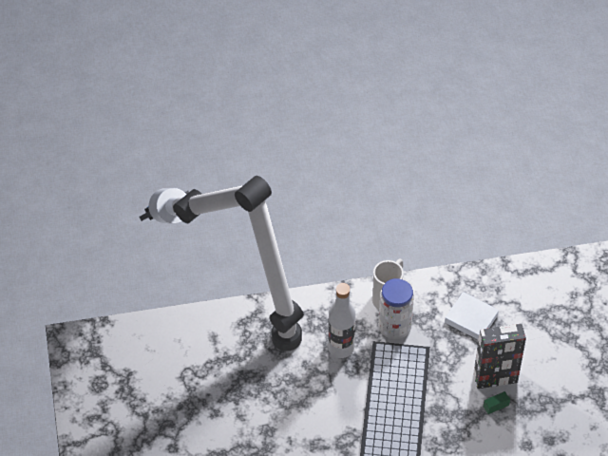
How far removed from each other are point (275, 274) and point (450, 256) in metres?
1.379

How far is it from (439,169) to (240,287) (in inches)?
29.05

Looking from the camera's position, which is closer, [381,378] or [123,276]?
[381,378]

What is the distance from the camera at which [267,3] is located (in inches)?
218.06

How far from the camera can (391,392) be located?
3718mm

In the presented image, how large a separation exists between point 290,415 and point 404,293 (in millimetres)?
370

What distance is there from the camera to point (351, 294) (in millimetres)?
3897

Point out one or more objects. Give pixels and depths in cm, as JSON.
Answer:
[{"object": "box", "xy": [471, 315], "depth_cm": 383.6}, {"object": "jar", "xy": [396, 309], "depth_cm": 372.2}]

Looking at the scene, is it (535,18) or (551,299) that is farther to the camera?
(535,18)

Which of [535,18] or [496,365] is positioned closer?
[496,365]

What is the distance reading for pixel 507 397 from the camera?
12.129ft

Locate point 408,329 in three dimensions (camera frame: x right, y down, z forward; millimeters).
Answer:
(236, 229, 3806)

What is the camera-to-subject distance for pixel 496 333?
11.854 ft

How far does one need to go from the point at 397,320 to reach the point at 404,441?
279 mm

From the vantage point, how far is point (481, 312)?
3.842 meters

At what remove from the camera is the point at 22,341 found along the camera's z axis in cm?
474.2

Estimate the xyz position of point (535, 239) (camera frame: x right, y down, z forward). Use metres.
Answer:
(0.682, 0.035, 4.955)

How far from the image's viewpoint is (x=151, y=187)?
16.648 feet
